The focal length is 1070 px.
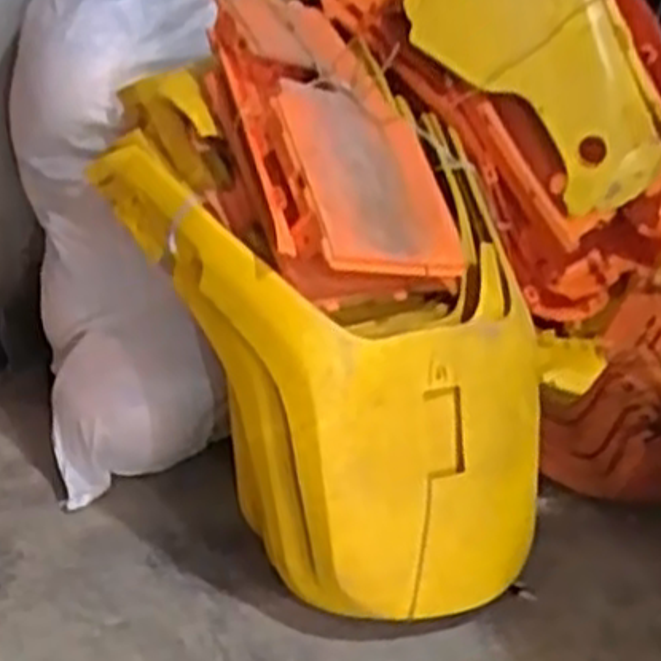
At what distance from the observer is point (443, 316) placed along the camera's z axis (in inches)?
59.40

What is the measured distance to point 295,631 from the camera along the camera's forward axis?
1.369m

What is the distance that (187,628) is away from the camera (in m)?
1.355

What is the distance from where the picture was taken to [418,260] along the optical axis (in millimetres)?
1376

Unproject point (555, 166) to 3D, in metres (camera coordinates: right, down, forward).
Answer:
(0.335, -0.242, 1.782)

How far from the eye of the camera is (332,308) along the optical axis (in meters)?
1.360

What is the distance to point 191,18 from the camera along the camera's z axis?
6.384ft

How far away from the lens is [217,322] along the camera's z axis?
4.766ft

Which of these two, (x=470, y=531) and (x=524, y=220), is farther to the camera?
(x=524, y=220)

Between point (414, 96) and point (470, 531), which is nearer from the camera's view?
point (470, 531)

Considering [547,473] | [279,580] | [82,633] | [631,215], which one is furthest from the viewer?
[631,215]

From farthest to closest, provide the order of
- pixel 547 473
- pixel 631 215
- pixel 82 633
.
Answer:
1. pixel 631 215
2. pixel 547 473
3. pixel 82 633

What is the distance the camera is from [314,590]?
4.441 ft

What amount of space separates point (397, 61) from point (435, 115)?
0.099m

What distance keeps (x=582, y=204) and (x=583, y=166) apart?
5.9cm

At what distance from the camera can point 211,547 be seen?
60.90 inches

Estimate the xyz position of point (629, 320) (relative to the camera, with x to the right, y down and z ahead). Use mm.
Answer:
(447, -6, 1745)

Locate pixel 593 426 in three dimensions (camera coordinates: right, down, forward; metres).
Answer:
(0.365, 0.140, 1.586)

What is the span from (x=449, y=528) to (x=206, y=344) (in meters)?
0.430

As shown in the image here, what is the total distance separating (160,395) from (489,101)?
2.179 feet

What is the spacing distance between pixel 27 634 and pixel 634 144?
1.157 m

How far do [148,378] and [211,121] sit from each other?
0.376 meters

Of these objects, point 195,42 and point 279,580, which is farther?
point 195,42
